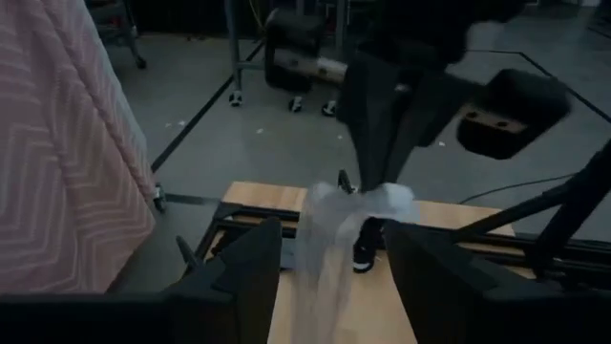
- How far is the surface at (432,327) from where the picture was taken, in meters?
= 0.076
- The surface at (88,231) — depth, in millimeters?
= 1143
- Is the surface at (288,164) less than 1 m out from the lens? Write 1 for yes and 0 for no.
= 0
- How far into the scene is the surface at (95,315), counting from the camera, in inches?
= 1.4
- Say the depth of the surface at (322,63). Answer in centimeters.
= 20.5
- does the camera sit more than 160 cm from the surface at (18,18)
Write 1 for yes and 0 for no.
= 0
